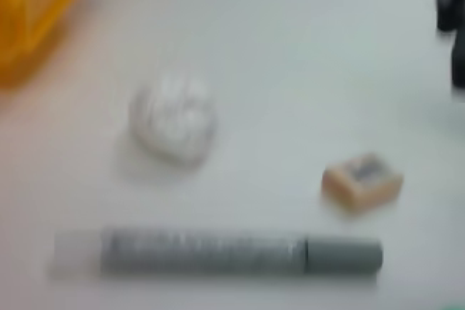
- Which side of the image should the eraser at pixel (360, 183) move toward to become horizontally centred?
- left
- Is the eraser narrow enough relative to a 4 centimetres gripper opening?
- yep
